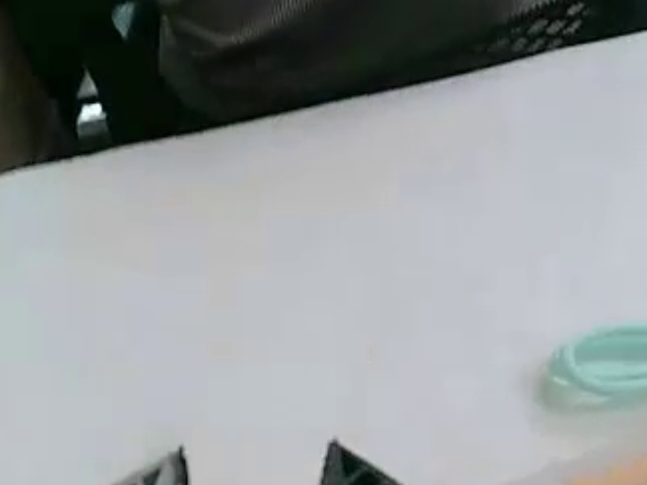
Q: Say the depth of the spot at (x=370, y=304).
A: 0.373 meters.
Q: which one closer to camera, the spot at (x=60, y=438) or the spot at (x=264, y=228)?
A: The spot at (x=60, y=438).
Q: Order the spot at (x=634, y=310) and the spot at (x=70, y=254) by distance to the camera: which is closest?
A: The spot at (x=634, y=310).
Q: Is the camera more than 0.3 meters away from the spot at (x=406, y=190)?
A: Yep.
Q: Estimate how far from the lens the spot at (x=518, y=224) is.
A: 0.388 meters.
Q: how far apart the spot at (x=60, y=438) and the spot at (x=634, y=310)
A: 0.227 meters.
